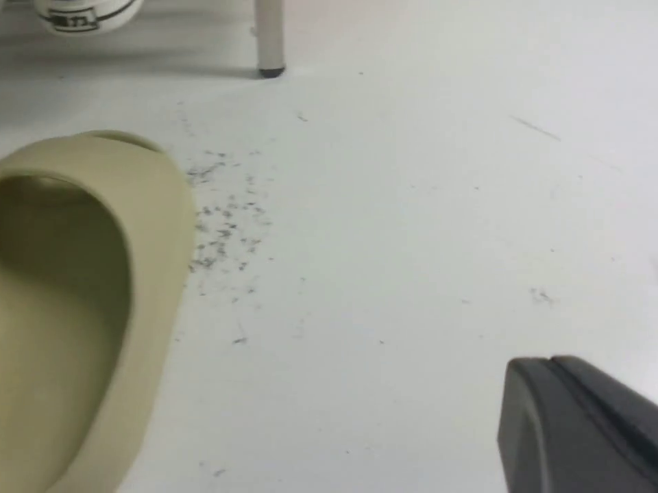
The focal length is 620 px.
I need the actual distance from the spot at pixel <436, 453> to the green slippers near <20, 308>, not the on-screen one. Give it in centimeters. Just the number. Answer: 21.5
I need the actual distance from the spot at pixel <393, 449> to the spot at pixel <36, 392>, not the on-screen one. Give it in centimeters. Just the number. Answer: 16.5
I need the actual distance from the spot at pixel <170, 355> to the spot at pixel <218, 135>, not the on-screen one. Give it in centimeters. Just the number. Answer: 18.8
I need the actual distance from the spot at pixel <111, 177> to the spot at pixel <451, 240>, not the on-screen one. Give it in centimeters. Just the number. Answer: 19.5
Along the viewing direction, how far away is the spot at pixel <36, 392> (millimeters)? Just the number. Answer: 279
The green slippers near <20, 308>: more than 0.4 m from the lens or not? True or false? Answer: False.
